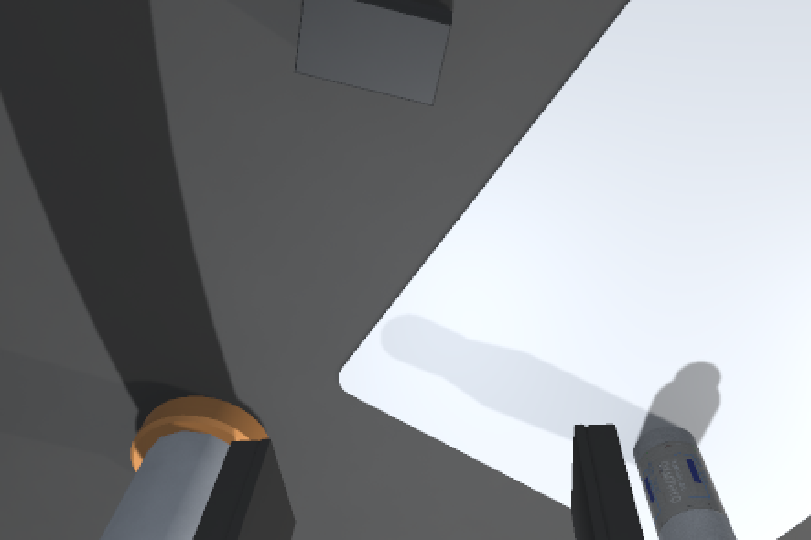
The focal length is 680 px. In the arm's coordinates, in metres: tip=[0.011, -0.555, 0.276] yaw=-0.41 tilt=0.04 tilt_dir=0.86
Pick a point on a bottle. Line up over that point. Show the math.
Bottle: pixel (689, 517)
Spot straight below the gripper: (450, 45)
Offset right in the picture: about 0.128 m
Offset up in the picture: about -0.268 m
Picture right, in the arm's axes = (cos(yaw), sin(yaw)) = (cos(-0.41), sin(-0.41)) = (0.917, -0.399)
Picture up, in the arm's axes = (-sin(yaw), cos(yaw)) = (0.399, 0.917)
Move = offset right * picture right + offset up * picture up = 0.128 * (0.917, -0.399) + (-0.268) * (0.399, 0.917) = (0.010, -0.297) m
New position = tip + move = (0.011, -0.555) + (0.010, -0.297) = (0.021, -0.852) m
Length of the move = sqrt(0.010^2 + (-0.297)^2) = 0.297 m
Lined up before moving (within 0.02 m)? 0.297 >= 0.02, so no
